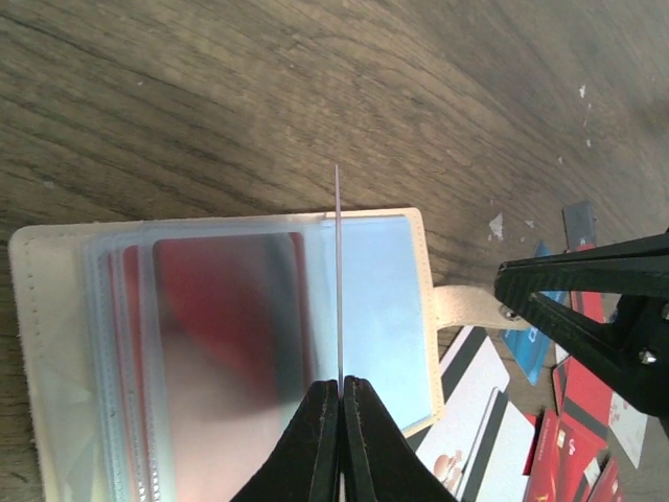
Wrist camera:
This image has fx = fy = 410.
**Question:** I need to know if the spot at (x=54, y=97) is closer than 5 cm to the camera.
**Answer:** No.

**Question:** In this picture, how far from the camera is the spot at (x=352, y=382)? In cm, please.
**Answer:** 8.8 cm.

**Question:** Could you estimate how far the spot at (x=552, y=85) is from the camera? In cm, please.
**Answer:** 31.4 cm.

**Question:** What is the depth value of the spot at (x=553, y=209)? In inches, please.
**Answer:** 11.8 in.

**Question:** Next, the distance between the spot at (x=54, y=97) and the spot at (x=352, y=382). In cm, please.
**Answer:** 11.3 cm.

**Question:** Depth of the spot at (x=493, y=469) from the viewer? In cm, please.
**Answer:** 22.9 cm.

